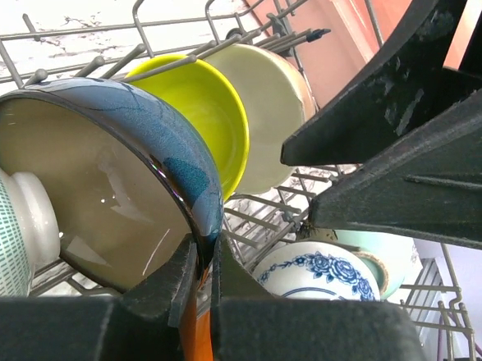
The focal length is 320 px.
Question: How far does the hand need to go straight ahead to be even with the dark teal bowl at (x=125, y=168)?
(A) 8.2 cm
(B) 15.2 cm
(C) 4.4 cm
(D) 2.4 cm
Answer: (C)

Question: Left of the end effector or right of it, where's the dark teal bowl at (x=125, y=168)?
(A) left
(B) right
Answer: (A)

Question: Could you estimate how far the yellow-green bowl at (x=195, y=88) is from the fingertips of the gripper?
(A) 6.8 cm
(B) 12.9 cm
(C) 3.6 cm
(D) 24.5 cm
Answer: (B)

